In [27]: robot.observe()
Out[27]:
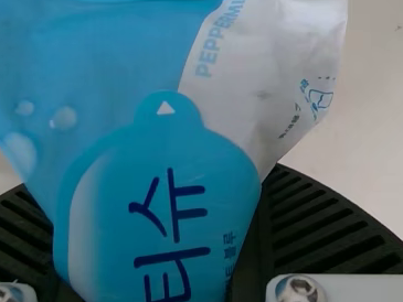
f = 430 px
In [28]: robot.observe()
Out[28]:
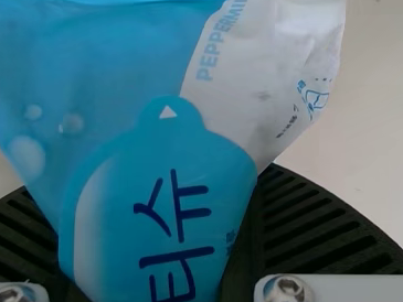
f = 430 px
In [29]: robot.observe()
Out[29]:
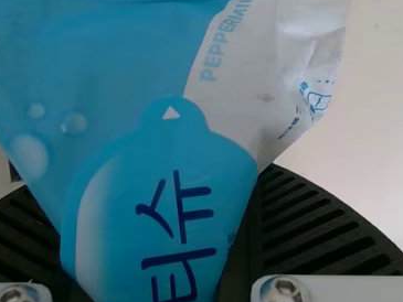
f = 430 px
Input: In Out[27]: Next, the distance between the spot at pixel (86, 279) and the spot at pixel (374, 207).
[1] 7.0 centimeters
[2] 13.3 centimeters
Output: 2
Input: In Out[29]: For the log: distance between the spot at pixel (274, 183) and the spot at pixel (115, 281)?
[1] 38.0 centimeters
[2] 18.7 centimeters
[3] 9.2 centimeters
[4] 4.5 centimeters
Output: 4
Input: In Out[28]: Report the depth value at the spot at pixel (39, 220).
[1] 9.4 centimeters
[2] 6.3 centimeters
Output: 1
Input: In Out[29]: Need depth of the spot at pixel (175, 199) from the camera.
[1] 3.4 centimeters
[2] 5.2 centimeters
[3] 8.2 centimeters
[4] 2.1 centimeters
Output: 3
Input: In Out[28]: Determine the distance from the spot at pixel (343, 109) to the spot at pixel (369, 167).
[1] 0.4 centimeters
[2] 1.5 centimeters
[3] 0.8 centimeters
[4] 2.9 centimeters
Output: 4
